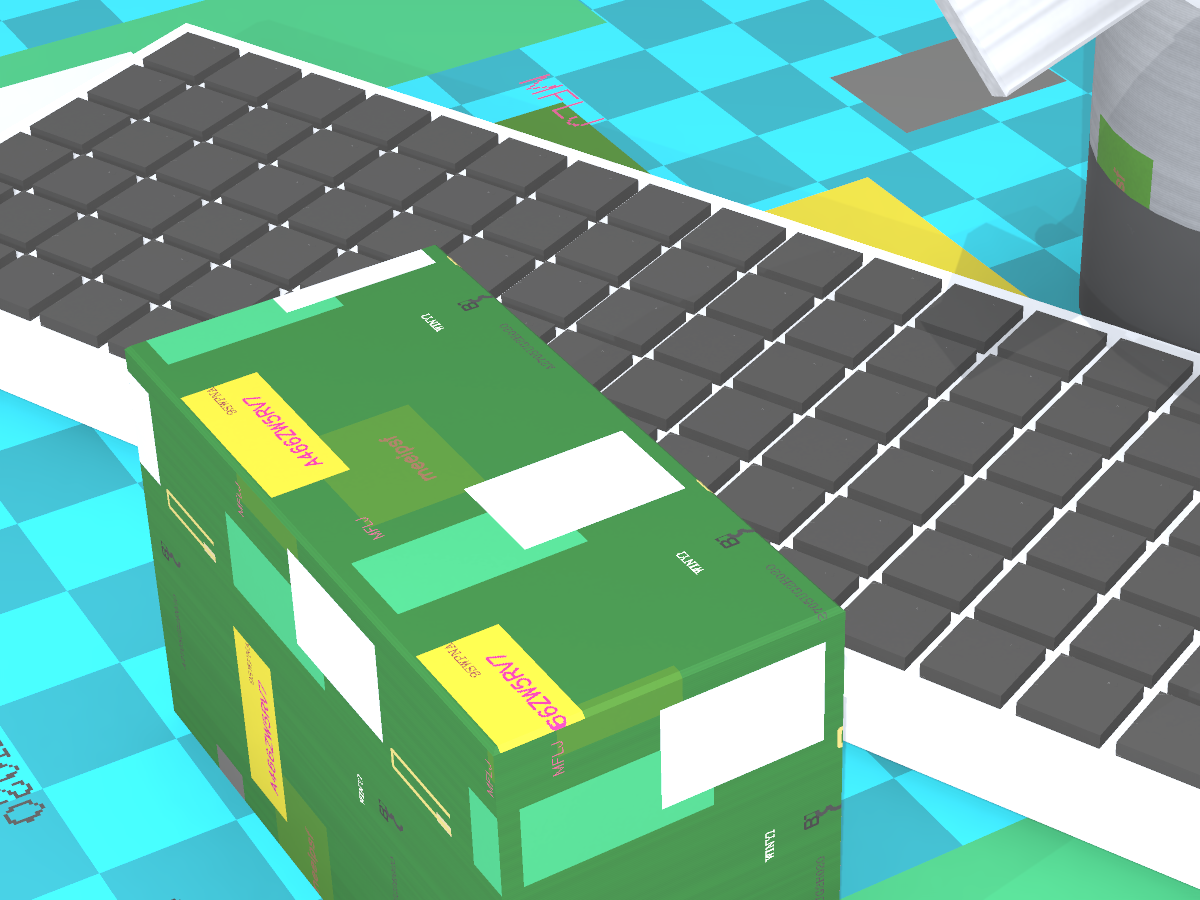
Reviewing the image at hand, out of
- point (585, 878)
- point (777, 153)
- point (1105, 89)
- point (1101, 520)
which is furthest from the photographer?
point (777, 153)

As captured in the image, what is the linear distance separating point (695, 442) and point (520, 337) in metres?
0.090

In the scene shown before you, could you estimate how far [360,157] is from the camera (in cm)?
69.8

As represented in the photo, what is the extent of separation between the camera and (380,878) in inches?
19.53

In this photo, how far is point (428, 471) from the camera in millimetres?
491

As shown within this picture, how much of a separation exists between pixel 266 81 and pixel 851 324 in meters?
0.168

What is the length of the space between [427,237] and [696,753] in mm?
235

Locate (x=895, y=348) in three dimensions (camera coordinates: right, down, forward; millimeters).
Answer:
(59, -20, 629)

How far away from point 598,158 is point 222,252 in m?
0.089

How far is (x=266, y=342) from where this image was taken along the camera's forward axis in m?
0.522

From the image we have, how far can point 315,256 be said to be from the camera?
2.178 ft

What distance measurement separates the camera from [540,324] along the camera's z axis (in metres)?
0.640

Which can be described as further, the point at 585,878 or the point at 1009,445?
the point at 1009,445

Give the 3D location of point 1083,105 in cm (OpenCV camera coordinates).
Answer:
(11.4, -8.1, 74.3)

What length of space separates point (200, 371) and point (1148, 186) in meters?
0.208

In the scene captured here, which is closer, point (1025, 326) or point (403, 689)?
point (403, 689)

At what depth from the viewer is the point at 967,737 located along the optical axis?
1.761 ft

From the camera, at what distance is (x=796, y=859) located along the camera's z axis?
1.582 feet

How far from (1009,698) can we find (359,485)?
4.98 inches

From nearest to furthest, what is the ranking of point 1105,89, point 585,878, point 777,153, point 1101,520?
point 585,878 < point 1101,520 < point 1105,89 < point 777,153

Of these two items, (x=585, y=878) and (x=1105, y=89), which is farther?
(x=1105, y=89)

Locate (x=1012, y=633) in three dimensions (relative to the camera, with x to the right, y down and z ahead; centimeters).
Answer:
(7.3, 3.2, 55.7)

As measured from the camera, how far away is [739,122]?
2.430ft
